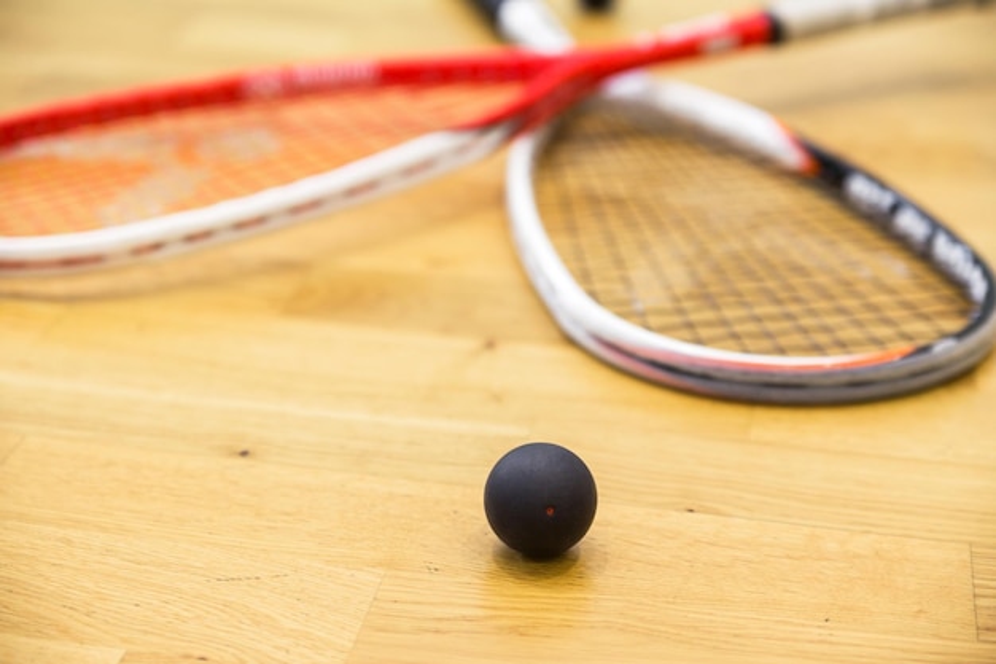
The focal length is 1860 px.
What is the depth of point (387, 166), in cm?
82.1
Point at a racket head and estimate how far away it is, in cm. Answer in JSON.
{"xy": [737, 255], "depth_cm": 83.5}
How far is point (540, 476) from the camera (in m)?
0.65
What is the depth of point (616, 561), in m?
0.67
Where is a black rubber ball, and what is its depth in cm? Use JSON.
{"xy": [540, 499], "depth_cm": 64.3}
